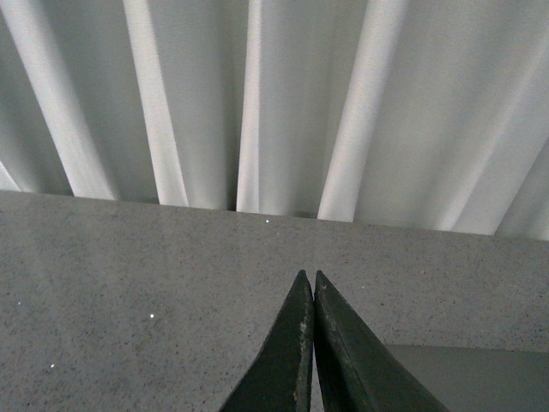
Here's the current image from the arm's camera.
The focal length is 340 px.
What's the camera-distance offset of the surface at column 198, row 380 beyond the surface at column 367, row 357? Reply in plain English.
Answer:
Taking the surface at column 367, row 357 as the reference, the surface at column 198, row 380 is farther away by 0.256 metres.
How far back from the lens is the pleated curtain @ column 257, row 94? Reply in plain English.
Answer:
The distance between the lens and the pleated curtain @ column 257, row 94 is 0.413 metres.
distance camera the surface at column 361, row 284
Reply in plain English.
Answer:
The estimated depth of the surface at column 361, row 284 from the camera is 0.438 metres.
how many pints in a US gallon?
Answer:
8 pints
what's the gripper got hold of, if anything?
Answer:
It isn't holding anything.
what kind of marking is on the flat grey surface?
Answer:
small pale speckles
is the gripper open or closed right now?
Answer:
closed, tips together
